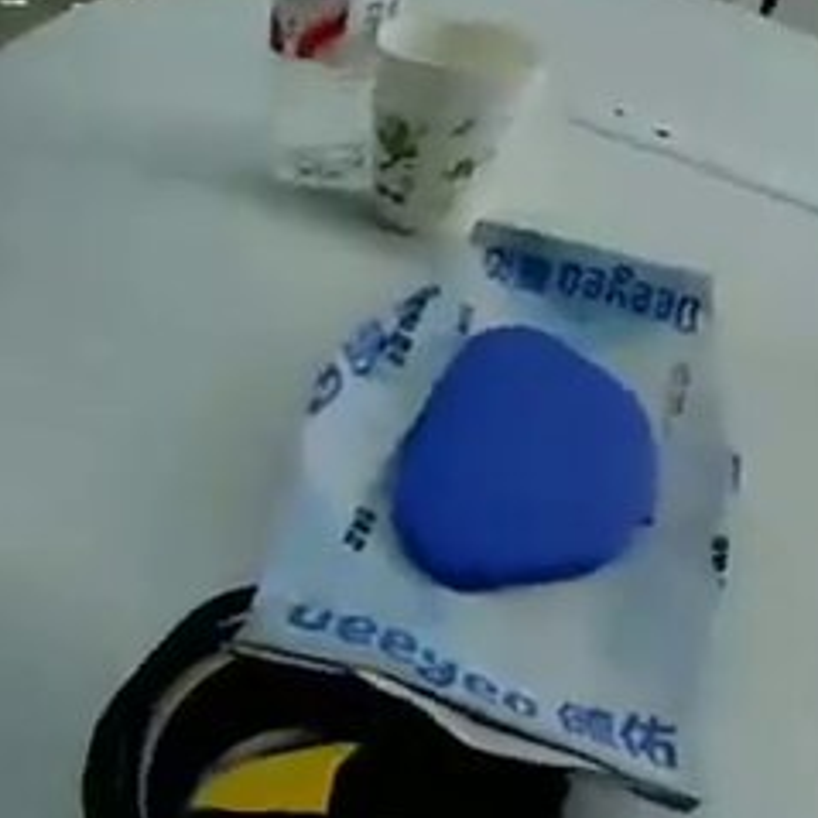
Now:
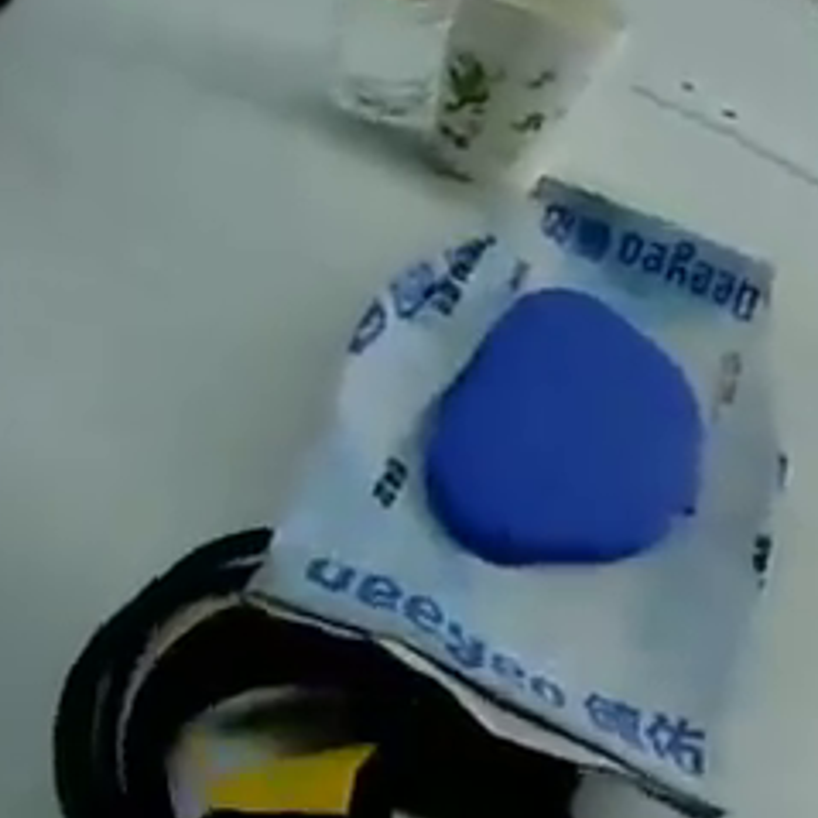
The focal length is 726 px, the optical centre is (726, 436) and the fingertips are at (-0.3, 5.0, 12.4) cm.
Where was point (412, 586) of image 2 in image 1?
[387, 622]
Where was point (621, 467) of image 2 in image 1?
[577, 487]
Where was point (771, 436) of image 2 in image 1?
[723, 439]
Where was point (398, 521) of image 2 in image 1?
[370, 564]
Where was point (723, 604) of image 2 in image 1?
[686, 605]
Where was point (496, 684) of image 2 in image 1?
[468, 700]
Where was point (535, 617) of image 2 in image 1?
[505, 638]
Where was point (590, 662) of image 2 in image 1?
[561, 673]
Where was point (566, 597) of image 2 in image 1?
[533, 615]
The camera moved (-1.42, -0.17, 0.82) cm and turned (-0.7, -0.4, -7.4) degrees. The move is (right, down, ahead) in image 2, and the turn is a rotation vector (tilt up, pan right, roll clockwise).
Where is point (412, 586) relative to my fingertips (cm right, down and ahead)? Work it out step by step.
Same point in image 1: (387, 622)
Lens distortion: too large to triangulate
Depth ≈ 13.5 cm
Right of the camera ≈ -6.4 cm
Down from the camera ≈ 3.0 cm
From the fingertips = (right, down, depth) − fingertips = (-6.4, 3.0, 13.5) − (-0.3, 5.0, 12.4) = (-6.1, -2.0, 1.1) cm
Between the fingers? no
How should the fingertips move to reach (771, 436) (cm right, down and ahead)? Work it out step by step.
Same point in image 1: (723, 439)
Lens distortion: small
Without the rotation = (723, 439) rotated by (0.7, 0.4, 7.4) degrees = (728, 430)
Disparity in x = 728 − 771 = -43 px
Pixels from centre = 728 − 726 = 2 px
Depth = (focal length × move right − pixels from centre × move ahead) ÷ disparity = (726 × (-1.42) − 2 × 0.82) ÷ (-43) = (-1030.92 − 1.64) ÷ (-43) = -1032.56 ÷ (-43) = 24.0 cm
Right of the camera = (x − centre x) × depth ÷ focal length = (771 − 726) × 24.0 ÷ 726 = 1.5 cm
Down from the camera = (y − centre y) × depth ÷ focal length = (436 − 436) × 24.0 ÷ 726 = 0.0 cm
From the fingertips = (right, down, depth) − fingertips = (1.5, 0.0, 24.0) − (-0.3, 5.0, 12.4) = (1.8, -5.0, 11.6) cm
Between the fingers? no
